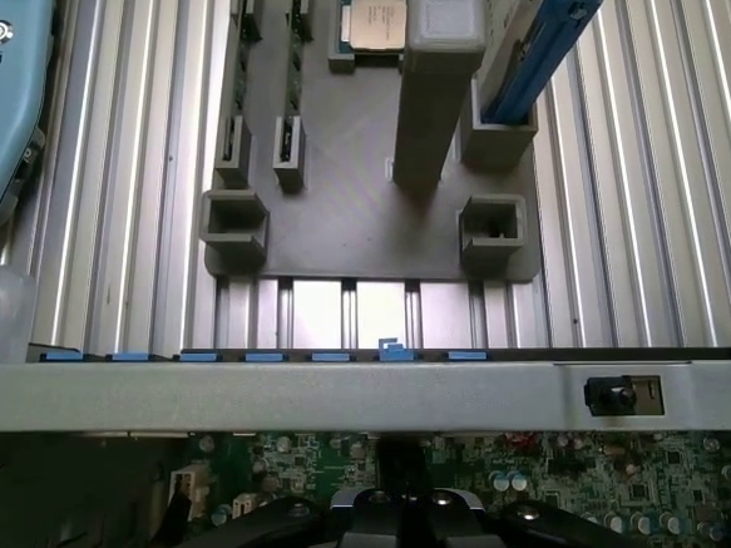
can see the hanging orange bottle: No.
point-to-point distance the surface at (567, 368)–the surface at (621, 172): 0.254 metres.
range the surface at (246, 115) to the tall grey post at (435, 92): 0.159 metres.
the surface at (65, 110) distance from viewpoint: 0.343 metres.
